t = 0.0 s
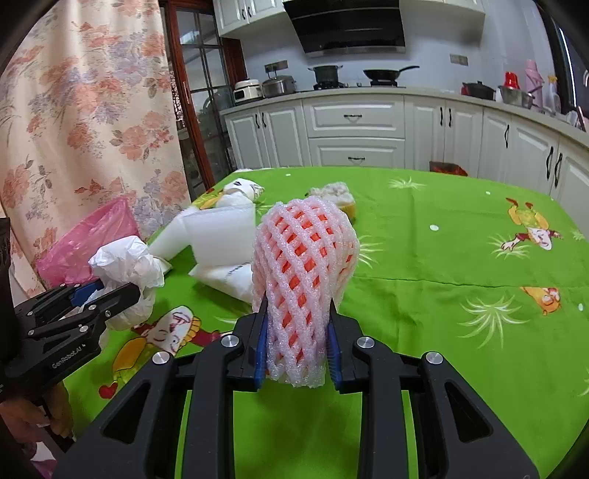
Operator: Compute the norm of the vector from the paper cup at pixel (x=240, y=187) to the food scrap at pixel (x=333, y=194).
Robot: Approx. 13.5 cm.
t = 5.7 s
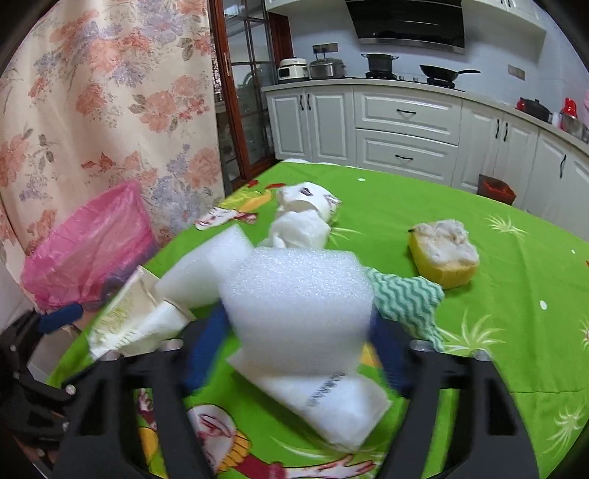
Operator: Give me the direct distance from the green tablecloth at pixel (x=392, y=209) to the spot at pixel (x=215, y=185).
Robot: Approx. 55.5 cm.
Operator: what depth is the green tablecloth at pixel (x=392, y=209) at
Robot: Approx. 26.6 cm.
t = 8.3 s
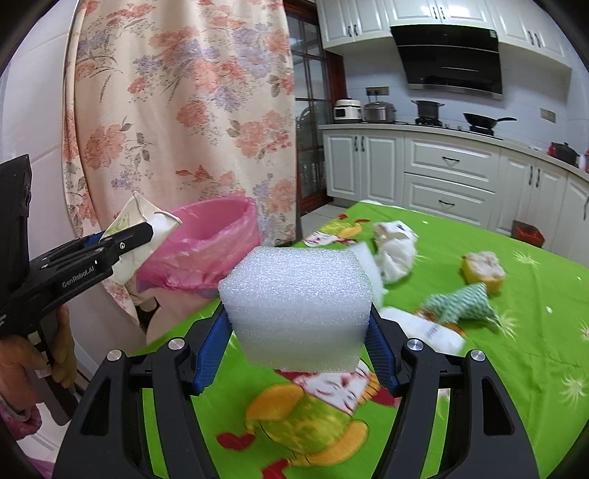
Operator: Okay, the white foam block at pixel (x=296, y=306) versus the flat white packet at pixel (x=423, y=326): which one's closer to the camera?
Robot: The white foam block.
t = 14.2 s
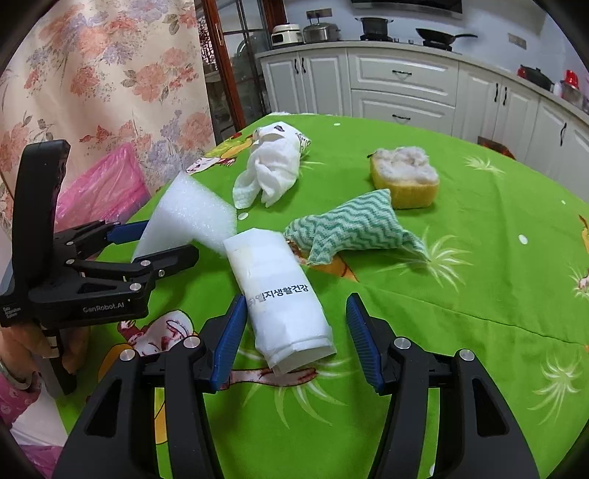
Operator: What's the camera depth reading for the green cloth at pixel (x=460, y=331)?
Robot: Approx. 10.4 cm.
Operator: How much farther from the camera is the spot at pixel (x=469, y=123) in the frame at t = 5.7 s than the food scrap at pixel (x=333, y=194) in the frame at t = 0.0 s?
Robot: 65.9 cm.
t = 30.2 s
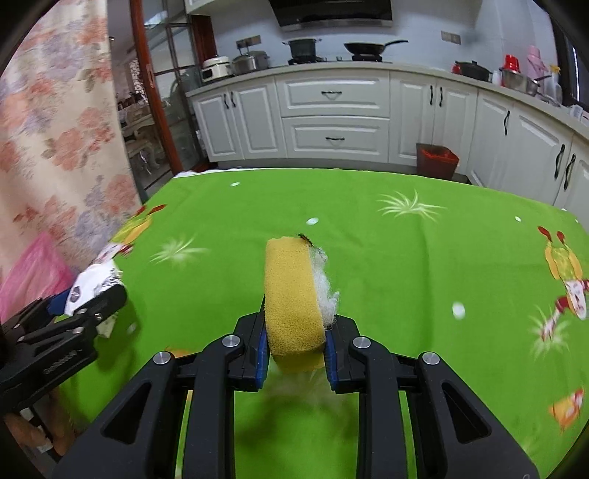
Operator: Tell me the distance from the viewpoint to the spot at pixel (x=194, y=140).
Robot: Approx. 187.0 cm.
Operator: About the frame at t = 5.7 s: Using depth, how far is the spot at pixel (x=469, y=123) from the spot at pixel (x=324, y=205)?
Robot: Approx. 146.5 cm.
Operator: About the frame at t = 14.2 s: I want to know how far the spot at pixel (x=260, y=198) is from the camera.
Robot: Approx. 22.2 cm.
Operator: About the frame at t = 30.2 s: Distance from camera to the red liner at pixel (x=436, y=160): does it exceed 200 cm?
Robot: No.
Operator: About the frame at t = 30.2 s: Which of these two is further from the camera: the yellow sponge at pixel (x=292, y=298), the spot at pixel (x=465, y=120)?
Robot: The spot at pixel (x=465, y=120).
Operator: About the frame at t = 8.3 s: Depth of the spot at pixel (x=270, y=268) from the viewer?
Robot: Approx. 11.9 cm.
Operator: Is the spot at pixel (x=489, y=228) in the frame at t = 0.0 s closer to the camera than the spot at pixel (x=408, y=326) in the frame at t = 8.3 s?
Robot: No.
